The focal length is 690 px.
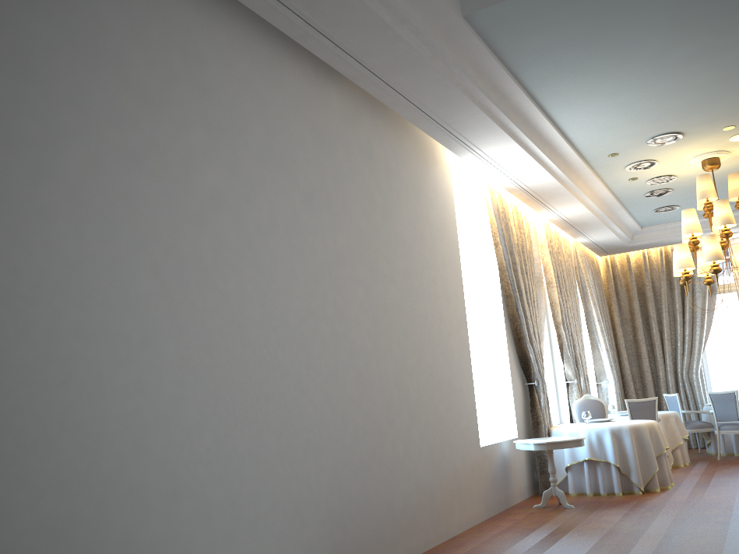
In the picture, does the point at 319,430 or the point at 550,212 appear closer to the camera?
the point at 319,430

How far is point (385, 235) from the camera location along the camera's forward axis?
6491 millimetres

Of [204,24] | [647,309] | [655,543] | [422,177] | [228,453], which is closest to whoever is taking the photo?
[228,453]

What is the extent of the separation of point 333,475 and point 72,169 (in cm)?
287

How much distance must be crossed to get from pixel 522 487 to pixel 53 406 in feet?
22.6

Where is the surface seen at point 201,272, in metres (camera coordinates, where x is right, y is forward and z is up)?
(-1.03, 4.20, 0.03)

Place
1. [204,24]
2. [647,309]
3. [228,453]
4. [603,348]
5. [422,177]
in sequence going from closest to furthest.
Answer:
[228,453]
[204,24]
[422,177]
[603,348]
[647,309]

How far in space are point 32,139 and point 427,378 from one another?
447 centimetres

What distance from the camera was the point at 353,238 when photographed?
5.94 m

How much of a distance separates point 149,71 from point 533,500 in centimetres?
693

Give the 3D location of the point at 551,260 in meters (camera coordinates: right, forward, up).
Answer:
(3.01, 11.45, 0.28)

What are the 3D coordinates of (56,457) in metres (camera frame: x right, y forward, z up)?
(-1.44, 3.16, -0.83)

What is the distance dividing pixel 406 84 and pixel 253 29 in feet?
5.00

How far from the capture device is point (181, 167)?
165 inches

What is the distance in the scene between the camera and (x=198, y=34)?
4.53m

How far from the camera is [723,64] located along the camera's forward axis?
6.78m

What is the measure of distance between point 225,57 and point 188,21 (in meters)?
0.37

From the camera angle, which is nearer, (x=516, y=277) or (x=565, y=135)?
(x=565, y=135)

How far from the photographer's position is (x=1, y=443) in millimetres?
2941

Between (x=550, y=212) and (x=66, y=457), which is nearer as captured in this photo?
(x=66, y=457)

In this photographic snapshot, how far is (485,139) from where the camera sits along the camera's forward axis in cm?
753

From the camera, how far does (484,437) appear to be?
9.14 meters

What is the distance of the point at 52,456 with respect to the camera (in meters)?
3.14
